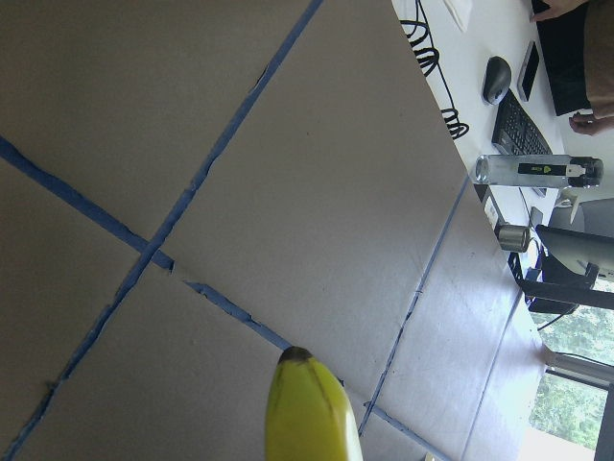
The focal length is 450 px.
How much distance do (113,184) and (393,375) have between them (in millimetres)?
471

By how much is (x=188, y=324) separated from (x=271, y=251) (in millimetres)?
106

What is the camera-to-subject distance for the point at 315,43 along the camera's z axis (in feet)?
1.45

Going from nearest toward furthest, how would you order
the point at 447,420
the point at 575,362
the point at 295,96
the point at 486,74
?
the point at 295,96
the point at 447,420
the point at 486,74
the point at 575,362

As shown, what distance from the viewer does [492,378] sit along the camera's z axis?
940mm

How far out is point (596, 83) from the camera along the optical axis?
1.22m

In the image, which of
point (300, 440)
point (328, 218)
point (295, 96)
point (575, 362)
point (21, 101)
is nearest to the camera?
point (300, 440)

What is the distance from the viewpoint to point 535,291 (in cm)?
114.4

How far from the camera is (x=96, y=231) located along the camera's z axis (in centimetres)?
30.8

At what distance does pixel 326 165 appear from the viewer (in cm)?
47.5

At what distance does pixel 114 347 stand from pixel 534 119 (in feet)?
4.07

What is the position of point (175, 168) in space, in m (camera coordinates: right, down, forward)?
(-0.102, -0.050, 0.346)

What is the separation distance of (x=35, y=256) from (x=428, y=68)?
58.5cm

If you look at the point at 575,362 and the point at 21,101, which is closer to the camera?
the point at 21,101

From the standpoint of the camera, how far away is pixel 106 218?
31.1 cm

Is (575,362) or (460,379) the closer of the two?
(460,379)

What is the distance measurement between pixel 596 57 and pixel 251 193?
119.9 centimetres

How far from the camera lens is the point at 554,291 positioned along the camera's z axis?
43.90 inches

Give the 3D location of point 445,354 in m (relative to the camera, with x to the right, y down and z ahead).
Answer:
(0.233, 0.205, 0.751)

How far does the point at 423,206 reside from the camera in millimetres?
638

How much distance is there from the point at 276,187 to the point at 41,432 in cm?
26.5

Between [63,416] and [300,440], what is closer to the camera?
[300,440]

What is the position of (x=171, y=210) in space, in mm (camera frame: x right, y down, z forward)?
(-106, -17, 347)
